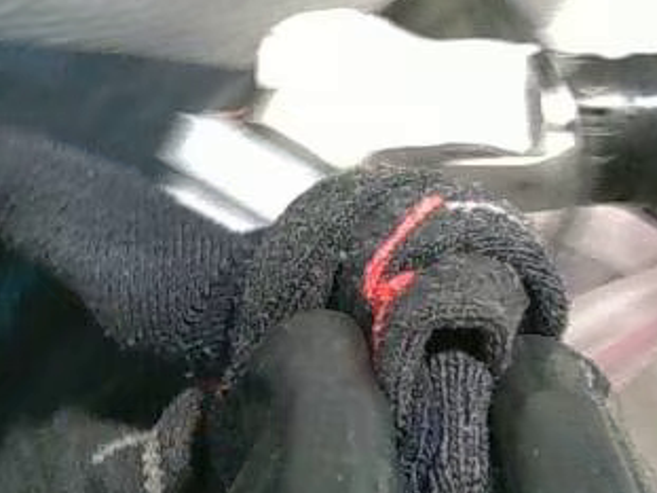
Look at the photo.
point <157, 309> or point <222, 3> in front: point <157, 309>
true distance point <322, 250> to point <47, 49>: 210 millimetres
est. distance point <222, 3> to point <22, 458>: 235 millimetres
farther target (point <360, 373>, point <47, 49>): point <47, 49>
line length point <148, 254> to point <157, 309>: 8 millimetres
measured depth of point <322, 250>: 99 millimetres
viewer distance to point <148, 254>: 116 millimetres
